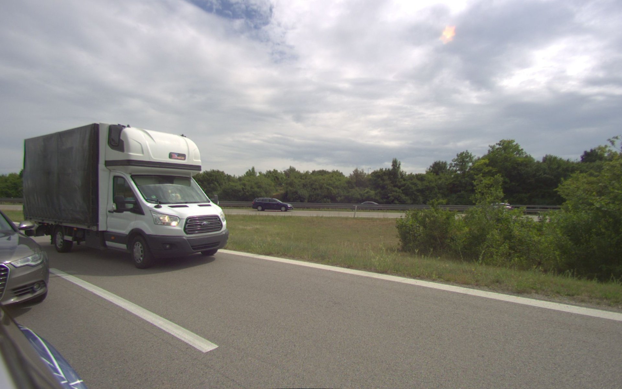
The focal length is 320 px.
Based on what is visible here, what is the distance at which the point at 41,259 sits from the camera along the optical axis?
14.7 feet

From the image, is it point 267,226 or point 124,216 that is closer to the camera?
point 124,216

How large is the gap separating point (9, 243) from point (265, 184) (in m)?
59.4

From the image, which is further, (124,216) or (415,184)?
(415,184)

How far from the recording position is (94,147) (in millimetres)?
7722

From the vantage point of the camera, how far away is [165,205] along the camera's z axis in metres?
7.28

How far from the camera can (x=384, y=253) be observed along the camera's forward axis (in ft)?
45.2

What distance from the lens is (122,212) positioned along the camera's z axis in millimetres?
7188

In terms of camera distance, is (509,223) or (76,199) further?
(509,223)

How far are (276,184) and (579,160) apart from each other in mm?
57076

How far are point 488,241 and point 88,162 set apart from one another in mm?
12953

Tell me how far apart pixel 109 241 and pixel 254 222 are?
16968 millimetres

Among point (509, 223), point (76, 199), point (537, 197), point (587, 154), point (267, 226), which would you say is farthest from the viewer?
point (587, 154)

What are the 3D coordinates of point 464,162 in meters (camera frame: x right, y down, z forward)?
(28.60, -5.41, 58.39)

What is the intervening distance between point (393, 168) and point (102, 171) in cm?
5698

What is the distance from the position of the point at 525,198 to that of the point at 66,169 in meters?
62.0

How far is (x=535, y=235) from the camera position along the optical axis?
36.4 feet

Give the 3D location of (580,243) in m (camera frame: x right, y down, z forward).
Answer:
(7.95, 1.42, 9.37)

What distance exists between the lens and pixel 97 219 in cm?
771

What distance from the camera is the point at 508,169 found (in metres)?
55.3

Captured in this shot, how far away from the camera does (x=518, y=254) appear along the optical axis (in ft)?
38.8

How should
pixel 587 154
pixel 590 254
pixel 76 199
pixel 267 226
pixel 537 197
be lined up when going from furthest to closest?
1. pixel 587 154
2. pixel 537 197
3. pixel 267 226
4. pixel 590 254
5. pixel 76 199

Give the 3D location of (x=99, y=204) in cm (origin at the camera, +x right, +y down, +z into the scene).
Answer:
(-491, 26, 769)
